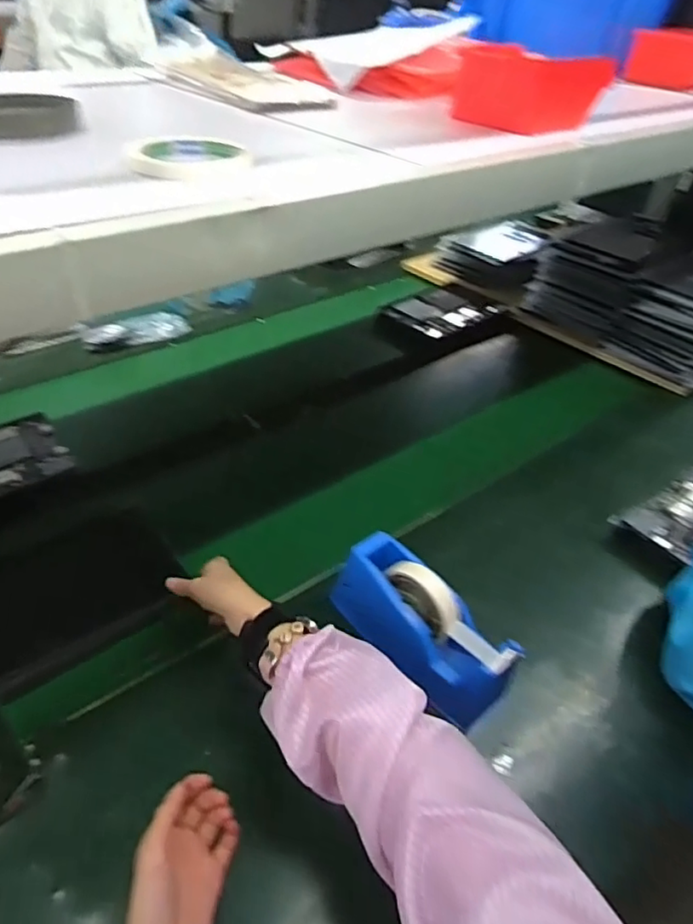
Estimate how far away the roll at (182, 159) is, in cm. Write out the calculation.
Opposite edges: (128, 158), (251, 158)
Actual size ≈ 9.8 cm
Size in the image = 251 - 128 = 123 px
Focal length ≈ 590 px
Depth = focal length * actual size / size in the image = 590 * 9.8 / 123 = 47.0 cm
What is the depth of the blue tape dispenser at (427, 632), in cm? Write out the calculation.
Opposite edges: (344, 561), (502, 696)
Actual size ≈ 22.2 cm
Size in the image = sqrt((502 - 344)^2 + (696 - 561)^2) = 208 px
Depth = focal length * actual size / size in the image = 590 * 22.2 / 208 = 63.0 cm
